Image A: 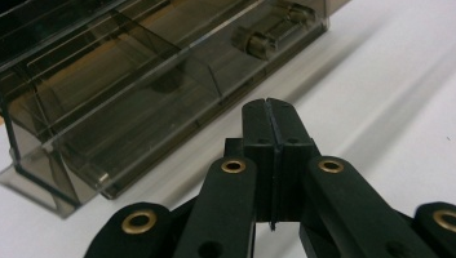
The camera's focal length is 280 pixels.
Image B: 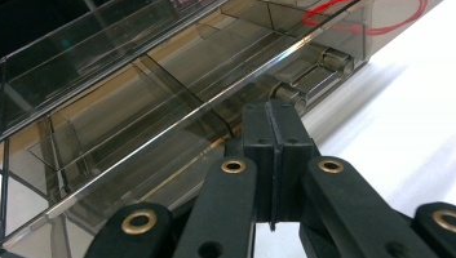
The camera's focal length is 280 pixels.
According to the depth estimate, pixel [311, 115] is 21 centimetres from the camera.
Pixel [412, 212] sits 14 centimetres from the camera.
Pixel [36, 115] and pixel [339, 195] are 12 centimetres apart.
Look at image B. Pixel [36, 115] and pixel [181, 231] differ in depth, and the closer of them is pixel [181, 231].
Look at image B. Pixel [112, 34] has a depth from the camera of 22 centimetres.
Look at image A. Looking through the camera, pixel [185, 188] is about 18 centimetres away.
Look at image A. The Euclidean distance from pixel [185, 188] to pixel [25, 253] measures 11 centimetres.
